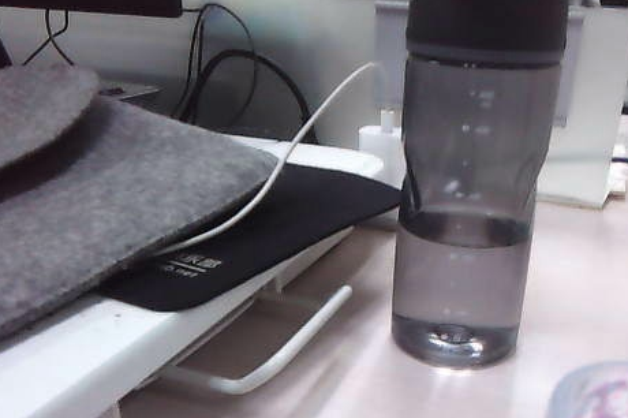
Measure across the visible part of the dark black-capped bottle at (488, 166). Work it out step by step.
Actual size ≈ 6.3 cm
Edges: (404, 154), (538, 174)
Apparent size = sqrt((538 - 404)^2 + (174 - 154)^2) = 135 px
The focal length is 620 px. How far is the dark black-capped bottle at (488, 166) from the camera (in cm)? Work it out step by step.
Distance = focal length * actual size / apparent size = 620 * 6.3 / 135 = 28.9 cm
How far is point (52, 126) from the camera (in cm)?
32.5
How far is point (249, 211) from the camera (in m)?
0.304
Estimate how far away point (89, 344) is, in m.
0.210
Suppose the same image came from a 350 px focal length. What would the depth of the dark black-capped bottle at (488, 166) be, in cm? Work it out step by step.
Distance = focal length * actual size / apparent size = 350 * 6.3 / 135 = 16.3 cm
